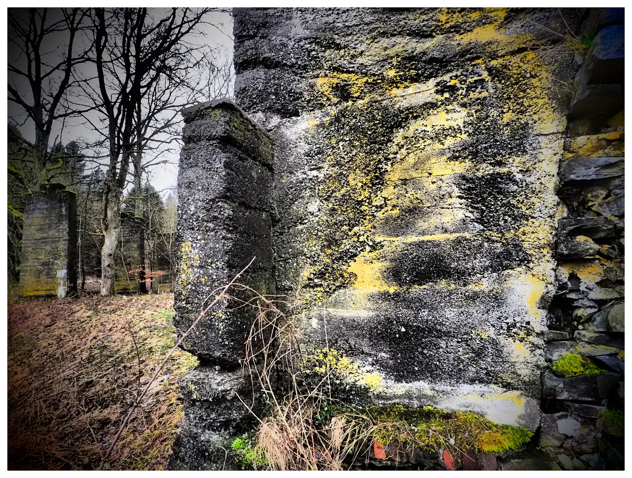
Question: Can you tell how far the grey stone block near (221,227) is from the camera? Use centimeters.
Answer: Close to 158.5 centimeters.

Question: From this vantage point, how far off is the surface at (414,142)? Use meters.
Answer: The camera is 1.781 meters from the surface at (414,142).

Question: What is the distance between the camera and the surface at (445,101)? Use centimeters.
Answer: Its depth is about 175.7 centimeters.

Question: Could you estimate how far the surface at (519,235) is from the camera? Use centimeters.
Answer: Roughly 162.7 centimeters.

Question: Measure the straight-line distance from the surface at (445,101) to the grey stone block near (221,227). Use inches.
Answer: Straight line: 59.2 inches.

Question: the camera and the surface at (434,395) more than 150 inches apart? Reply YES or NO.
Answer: NO

